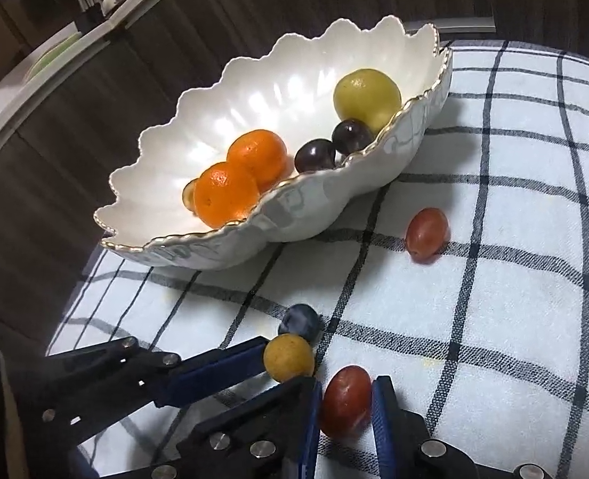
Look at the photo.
Input: What's the distance to the red grape at (427, 232) from the camera position? Use a full sentence.
Output: From the lens, the red grape at (427, 232) is about 5.8 inches away.
Input: Looking at this photo, what's the depth of the black-and-white checked cloth at (555, 304)? Use a full sentence.
Output: Along the camera's viewing axis, the black-and-white checked cloth at (555, 304) is 4.1 inches out.
Input: camera to the round yellow fruit at (288, 357) distance pls
Use a full sentence.
Output: The round yellow fruit at (288, 357) appears at a camera distance of 5.0 inches.
Input: What's the depth of the white scalloped bowl at (288, 197) in this frame? Use a full sentence.
Output: In camera coordinates, the white scalloped bowl at (288, 197) has a depth of 4.9 inches.
Input: Measure how far the white scalloped bowl at (288, 197) and the red grape at (427, 232) are from each other. Use a full sentence.
Output: The red grape at (427, 232) lies at a distance from the white scalloped bowl at (288, 197) of about 2.7 inches.
Input: Who is nearer to the camera, point (501, 135) or point (296, 208)? Use a full sentence.
Output: Of point (501, 135) and point (296, 208), the shallower in depth is point (296, 208).
